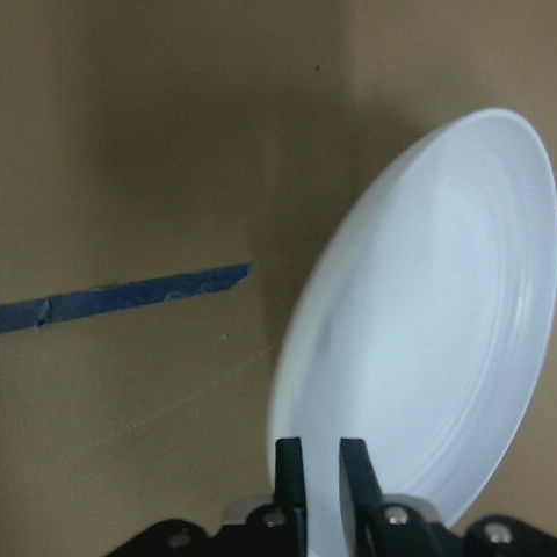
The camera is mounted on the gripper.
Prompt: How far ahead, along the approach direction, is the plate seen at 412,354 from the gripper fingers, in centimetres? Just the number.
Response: 10.3

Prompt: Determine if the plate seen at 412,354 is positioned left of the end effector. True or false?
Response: False

